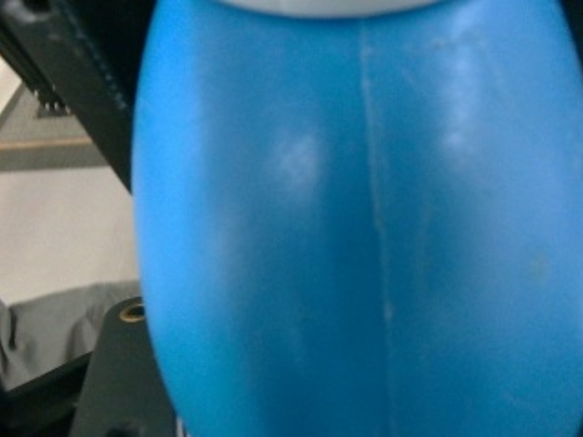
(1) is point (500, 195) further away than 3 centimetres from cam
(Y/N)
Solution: Y.
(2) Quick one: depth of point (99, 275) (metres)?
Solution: About 1.118 metres.
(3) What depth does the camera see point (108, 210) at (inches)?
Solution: About 48.9 inches from the camera.
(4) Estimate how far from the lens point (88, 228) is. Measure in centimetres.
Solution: Roughly 121.6 centimetres.
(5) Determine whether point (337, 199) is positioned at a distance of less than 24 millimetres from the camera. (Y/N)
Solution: N.
